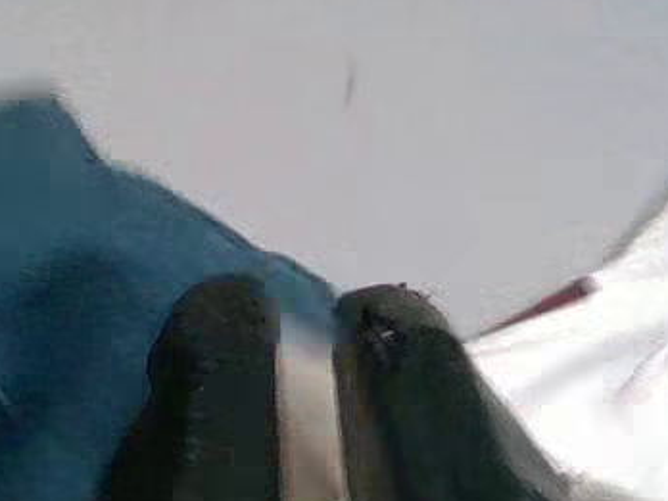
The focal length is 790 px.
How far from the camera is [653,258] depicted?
26.7 cm

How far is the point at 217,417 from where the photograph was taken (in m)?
0.067

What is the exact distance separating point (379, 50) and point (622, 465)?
219 mm

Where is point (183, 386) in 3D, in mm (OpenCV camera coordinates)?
(-14, 13, 71)

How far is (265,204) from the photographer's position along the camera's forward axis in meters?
0.286

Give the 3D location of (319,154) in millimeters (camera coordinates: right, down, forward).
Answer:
(-6, -37, 307)

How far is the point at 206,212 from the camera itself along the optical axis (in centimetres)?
27.8

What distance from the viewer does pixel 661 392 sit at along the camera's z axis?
228 millimetres

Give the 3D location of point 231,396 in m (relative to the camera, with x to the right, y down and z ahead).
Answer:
(-0.010, 0.014, 0.071)

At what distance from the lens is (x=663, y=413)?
0.222m

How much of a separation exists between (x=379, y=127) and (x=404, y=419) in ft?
0.844

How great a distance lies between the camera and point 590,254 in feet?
0.881

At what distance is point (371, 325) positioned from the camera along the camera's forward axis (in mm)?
83

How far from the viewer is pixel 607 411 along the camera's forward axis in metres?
0.221
